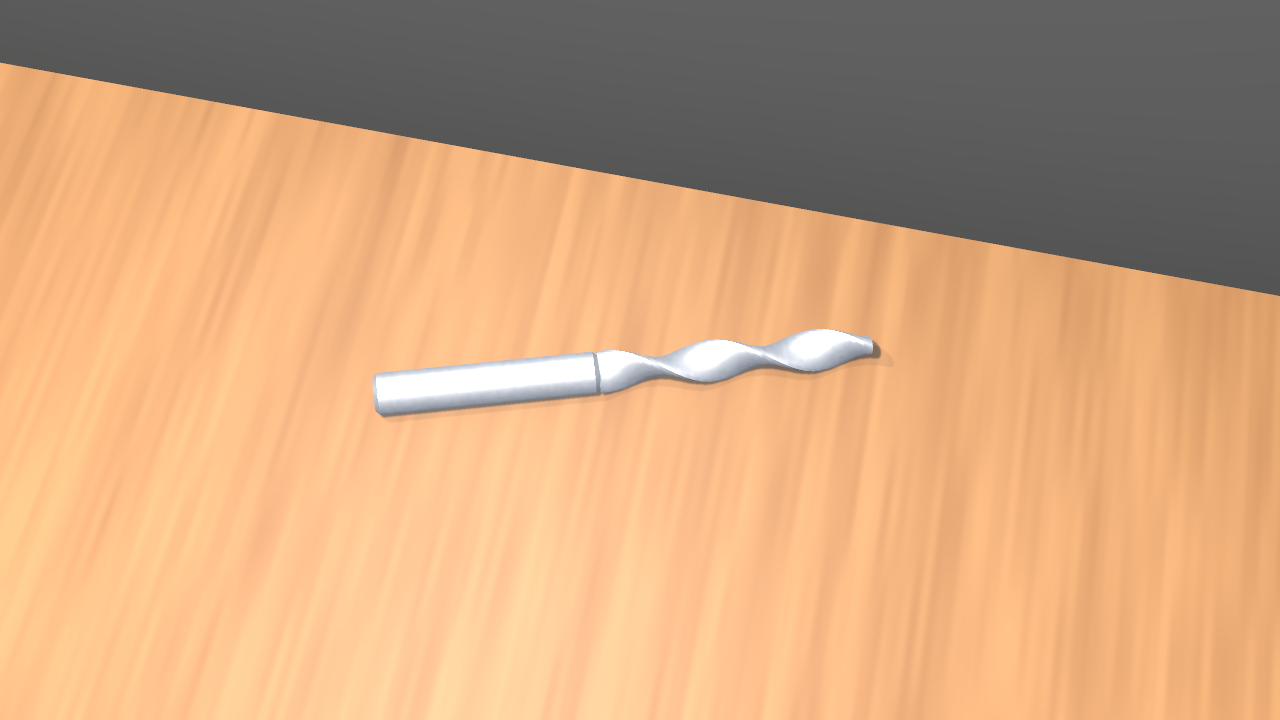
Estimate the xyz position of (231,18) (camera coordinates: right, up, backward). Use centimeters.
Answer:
(-6.8, 5.7, -42.5)

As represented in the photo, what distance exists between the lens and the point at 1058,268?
418 millimetres

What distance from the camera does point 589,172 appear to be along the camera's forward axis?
1.419ft

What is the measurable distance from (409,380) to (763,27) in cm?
7.8

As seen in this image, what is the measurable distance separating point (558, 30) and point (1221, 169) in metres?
0.11

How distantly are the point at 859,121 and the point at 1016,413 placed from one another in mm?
53

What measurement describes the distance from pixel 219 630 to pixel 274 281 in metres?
0.07

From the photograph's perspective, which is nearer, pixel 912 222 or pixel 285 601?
pixel 285 601

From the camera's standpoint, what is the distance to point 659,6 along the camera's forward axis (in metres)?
0.40

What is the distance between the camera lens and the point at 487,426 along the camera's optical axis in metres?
0.40

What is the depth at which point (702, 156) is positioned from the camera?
1.387 ft

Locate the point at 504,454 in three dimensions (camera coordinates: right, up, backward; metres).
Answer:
(-0.021, -0.015, -0.398)

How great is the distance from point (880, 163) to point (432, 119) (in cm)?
7.7

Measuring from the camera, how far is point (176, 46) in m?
0.43

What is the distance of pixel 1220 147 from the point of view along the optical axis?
1.281 ft

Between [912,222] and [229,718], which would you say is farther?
[912,222]

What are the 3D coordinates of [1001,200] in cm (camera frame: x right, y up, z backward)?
(5.8, 2.6, -41.3)

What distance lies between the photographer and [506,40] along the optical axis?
0.41m

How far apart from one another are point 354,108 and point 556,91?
3.9 centimetres

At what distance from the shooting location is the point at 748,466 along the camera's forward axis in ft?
1.30

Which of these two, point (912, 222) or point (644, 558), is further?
point (912, 222)
